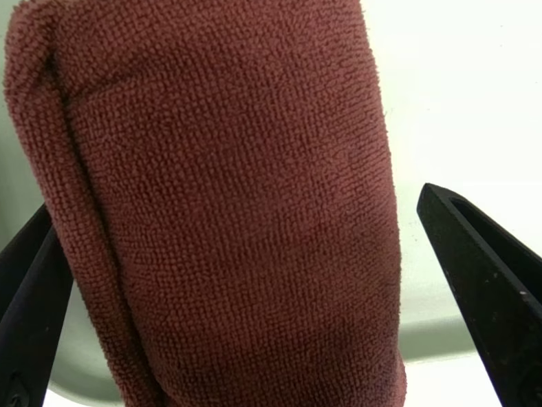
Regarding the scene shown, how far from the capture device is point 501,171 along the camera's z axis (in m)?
0.158

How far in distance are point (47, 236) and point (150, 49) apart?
0.154 feet

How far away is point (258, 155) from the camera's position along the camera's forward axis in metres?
0.081

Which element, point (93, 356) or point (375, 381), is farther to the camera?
point (93, 356)

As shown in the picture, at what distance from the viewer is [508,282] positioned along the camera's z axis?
0.090m

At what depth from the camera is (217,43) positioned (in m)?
0.076

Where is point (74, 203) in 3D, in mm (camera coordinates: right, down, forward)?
(-38, 0, 82)

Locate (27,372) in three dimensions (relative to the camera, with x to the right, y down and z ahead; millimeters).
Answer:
(-44, 31, 75)

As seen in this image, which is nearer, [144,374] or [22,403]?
[22,403]

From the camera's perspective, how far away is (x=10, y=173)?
5.19 inches

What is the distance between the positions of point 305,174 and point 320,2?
0.106 feet

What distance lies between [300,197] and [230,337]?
0.031m

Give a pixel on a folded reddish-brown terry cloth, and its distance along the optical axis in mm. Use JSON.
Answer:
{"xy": [221, 221], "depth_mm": 82}

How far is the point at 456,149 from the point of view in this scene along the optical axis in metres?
0.154

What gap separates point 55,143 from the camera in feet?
0.257

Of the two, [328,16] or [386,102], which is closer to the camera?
[328,16]

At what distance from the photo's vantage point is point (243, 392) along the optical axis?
0.092 m
